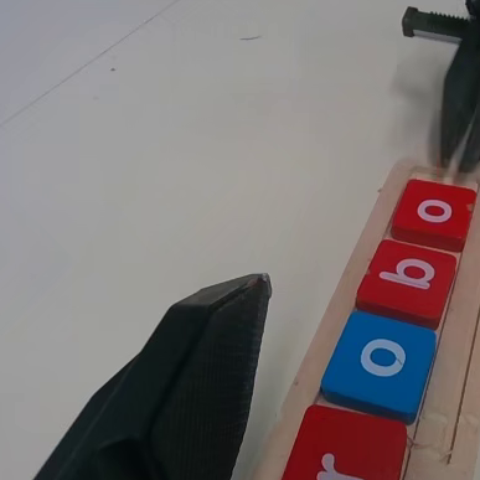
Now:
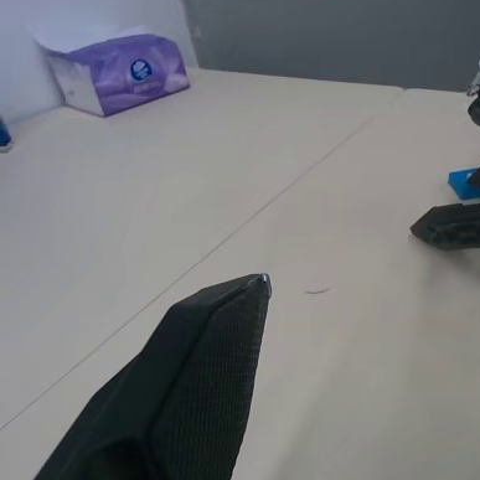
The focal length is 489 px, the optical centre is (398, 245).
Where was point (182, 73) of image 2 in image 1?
out of view
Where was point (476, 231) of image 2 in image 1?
moved
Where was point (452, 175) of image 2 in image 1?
out of view
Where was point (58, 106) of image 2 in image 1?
out of view
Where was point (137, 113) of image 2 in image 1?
out of view
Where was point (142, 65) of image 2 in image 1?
out of view
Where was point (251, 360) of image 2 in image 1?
on the gripper
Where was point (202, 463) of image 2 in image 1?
on the gripper
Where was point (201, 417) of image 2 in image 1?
on the gripper
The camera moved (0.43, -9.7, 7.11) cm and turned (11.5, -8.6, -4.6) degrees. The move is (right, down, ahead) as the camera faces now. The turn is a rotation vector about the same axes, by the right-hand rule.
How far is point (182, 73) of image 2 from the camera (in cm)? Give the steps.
In image 1: out of view, so can't triangulate
Estimated depth ~ 69.3 cm
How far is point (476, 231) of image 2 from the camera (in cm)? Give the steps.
In image 1: it moved, so can't triangulate
Estimated depth ~ 29.9 cm
